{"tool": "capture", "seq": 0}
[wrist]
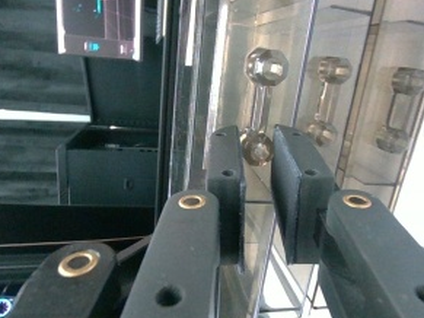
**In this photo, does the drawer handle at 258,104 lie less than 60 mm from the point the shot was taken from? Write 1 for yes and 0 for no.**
0

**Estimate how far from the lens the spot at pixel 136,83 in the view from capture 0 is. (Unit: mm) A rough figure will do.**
Around 1505 mm

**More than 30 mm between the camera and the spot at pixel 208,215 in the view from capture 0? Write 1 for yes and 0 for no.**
1

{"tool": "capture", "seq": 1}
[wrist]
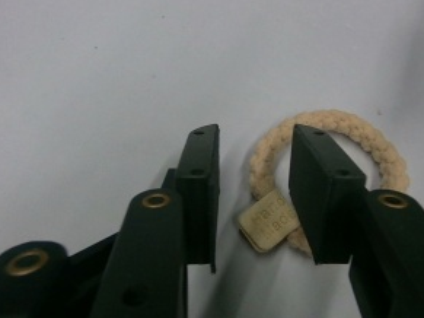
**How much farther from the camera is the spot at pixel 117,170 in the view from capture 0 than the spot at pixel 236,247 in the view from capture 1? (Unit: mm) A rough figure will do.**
1106 mm

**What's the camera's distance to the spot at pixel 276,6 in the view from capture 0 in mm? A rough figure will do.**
Around 101 mm

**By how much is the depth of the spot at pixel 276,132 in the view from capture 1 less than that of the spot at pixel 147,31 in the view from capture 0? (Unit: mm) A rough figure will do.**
1347 mm

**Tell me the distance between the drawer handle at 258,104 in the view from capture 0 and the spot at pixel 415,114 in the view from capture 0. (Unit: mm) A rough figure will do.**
Around 76 mm

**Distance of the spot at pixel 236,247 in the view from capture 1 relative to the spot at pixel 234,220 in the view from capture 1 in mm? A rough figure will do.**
Around 9 mm

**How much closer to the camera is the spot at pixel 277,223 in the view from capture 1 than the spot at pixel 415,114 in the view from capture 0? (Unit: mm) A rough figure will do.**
37 mm

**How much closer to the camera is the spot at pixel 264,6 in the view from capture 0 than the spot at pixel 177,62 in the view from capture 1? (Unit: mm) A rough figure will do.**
35 mm

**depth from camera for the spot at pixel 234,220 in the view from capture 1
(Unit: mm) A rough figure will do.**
Around 104 mm

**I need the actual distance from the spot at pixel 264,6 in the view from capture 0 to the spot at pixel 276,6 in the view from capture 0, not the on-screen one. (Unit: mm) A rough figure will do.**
Around 4 mm

